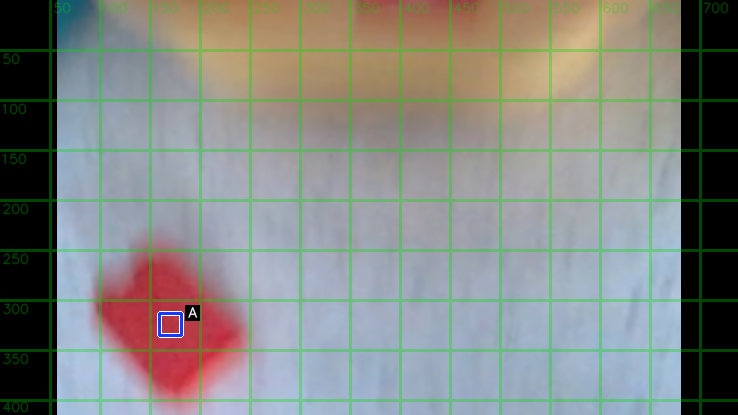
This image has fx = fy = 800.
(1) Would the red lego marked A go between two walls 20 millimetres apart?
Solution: No
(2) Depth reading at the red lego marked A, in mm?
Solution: 240 millimetres
